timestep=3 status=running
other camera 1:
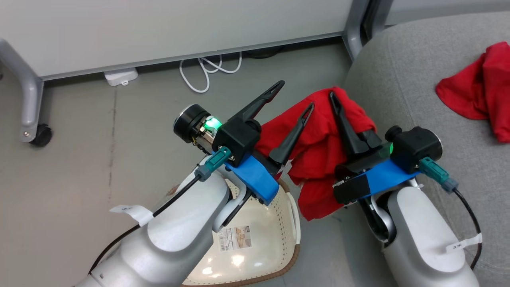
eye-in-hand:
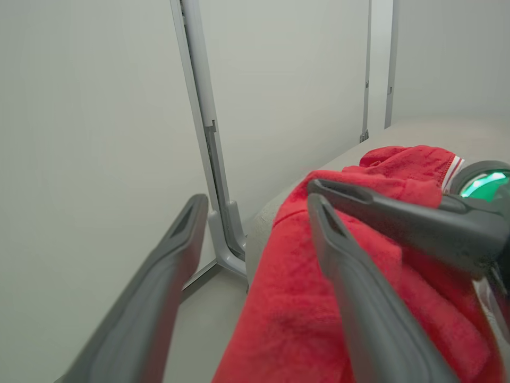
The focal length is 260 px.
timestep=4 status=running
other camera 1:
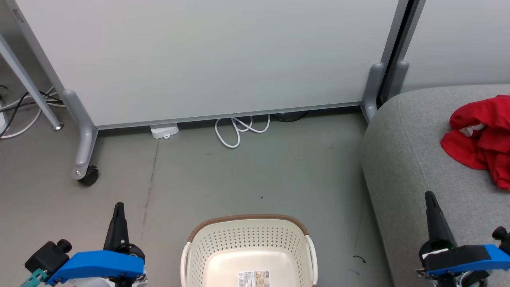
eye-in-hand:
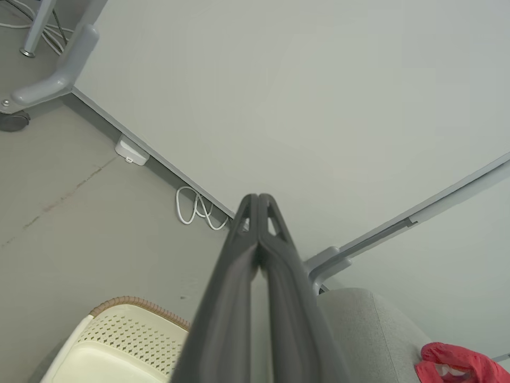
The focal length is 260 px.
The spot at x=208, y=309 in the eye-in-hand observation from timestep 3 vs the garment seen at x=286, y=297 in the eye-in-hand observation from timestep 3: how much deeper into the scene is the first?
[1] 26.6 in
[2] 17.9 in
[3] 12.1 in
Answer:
1
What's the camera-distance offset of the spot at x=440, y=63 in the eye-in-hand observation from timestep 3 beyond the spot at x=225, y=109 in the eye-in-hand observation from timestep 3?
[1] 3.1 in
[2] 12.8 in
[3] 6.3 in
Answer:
2
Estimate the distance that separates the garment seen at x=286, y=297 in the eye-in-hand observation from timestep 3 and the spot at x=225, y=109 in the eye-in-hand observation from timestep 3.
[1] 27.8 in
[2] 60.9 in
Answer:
1
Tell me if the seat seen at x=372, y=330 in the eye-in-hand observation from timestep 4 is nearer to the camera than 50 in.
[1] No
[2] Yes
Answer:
2
